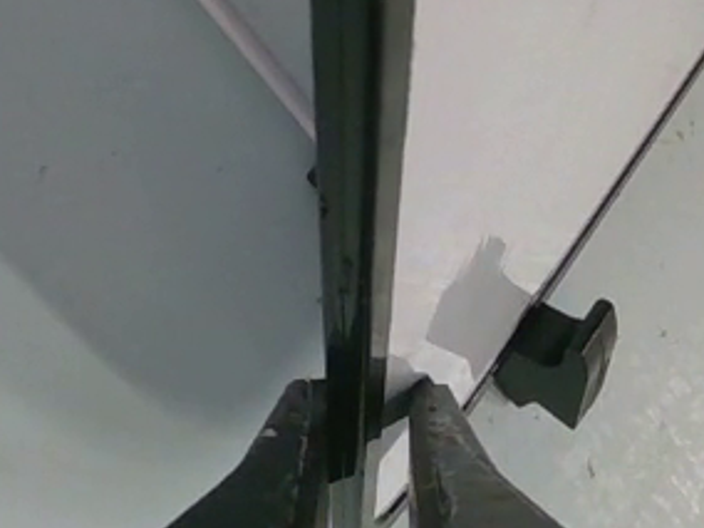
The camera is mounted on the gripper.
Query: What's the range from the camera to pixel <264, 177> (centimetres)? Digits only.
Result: 20.4
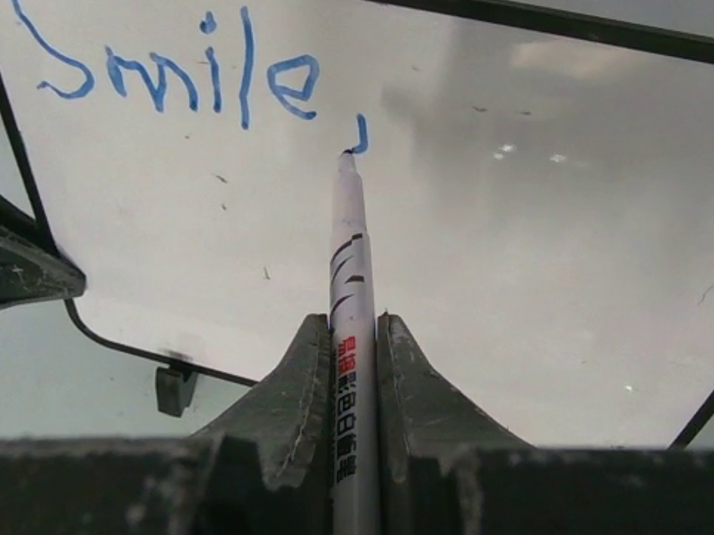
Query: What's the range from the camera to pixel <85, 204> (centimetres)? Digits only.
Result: 26.5
